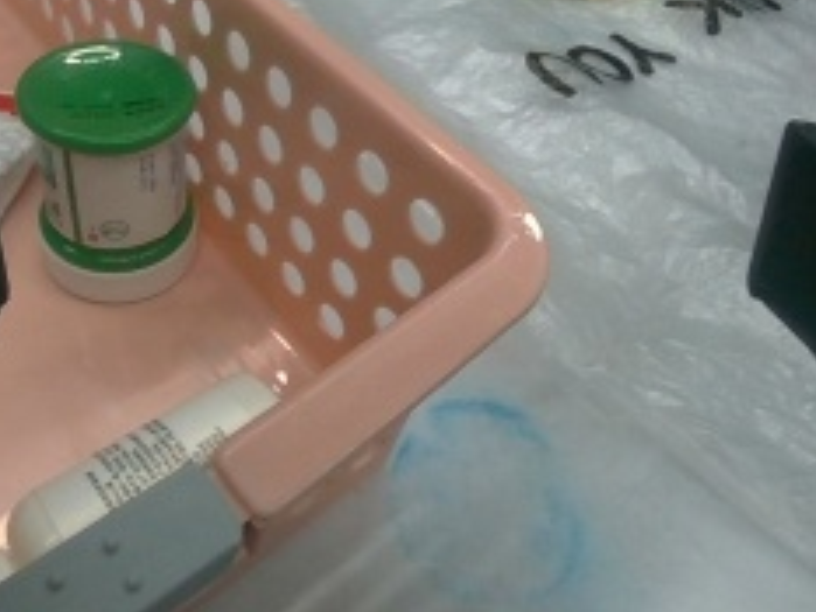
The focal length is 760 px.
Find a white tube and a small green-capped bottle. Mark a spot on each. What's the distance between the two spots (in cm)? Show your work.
White tube: at (138, 463), depth ≈ 13.7 cm
Small green-capped bottle: at (110, 173), depth ≈ 16.8 cm
Offset in the image plane ≈ 5.5 cm
Depth offset = 16.8 - 13.7 = 3.1 cm
Distance = √(offset in the image plane² + depth offset²) = √(5.5² + 3.1²) = 6.3 cm
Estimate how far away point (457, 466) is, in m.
0.18
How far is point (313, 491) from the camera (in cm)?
9.1
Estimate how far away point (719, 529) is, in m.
0.18
